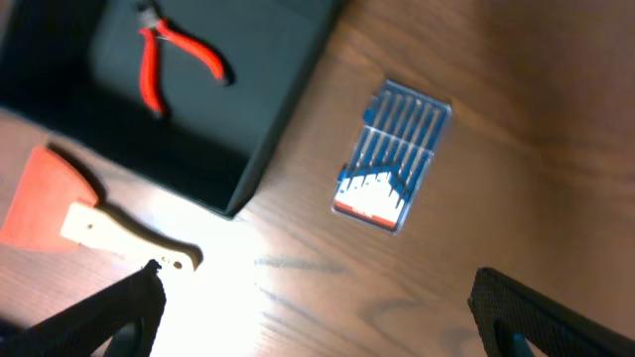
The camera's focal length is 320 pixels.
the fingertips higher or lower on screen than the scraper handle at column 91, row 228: lower
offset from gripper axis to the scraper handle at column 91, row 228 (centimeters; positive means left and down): (22.0, 10.5)
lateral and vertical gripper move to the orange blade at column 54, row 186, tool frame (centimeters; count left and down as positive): (24.8, 6.3)
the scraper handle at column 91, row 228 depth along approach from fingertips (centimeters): 19.0
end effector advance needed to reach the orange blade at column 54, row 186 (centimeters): 19.7
